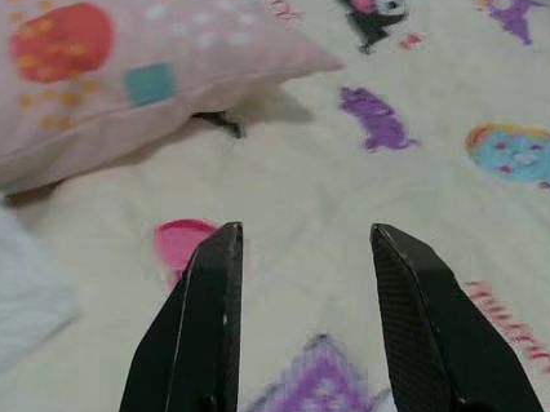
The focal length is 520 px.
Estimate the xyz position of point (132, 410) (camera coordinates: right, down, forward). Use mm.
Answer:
(-18, 26, 68)

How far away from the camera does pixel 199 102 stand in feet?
1.354

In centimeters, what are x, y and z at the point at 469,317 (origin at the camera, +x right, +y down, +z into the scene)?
(3.0, 1.7, 8.0)

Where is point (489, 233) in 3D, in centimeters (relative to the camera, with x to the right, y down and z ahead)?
(22.0, 2.7, 53.0)

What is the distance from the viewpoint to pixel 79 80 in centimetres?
35.7

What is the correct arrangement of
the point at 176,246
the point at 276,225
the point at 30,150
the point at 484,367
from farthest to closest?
the point at 276,225, the point at 176,246, the point at 30,150, the point at 484,367

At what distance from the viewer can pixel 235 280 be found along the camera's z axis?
0.096 m

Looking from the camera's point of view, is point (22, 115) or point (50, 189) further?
point (50, 189)

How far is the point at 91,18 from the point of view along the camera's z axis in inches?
14.21

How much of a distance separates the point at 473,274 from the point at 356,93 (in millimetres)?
253

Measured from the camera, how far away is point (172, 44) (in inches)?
15.00

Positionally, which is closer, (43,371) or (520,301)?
(43,371)

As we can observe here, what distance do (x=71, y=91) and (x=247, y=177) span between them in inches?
6.74

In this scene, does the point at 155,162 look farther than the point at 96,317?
Yes

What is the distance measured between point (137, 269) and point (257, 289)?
92 millimetres

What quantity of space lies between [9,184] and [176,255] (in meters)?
0.134

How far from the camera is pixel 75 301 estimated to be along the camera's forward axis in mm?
341

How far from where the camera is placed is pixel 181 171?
443mm

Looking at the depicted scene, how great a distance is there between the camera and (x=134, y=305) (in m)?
0.361

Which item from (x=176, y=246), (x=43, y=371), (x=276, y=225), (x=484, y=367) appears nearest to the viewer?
(x=484, y=367)

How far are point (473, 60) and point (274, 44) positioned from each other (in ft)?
1.464

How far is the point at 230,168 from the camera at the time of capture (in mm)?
465

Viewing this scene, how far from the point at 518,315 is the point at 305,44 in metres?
0.307
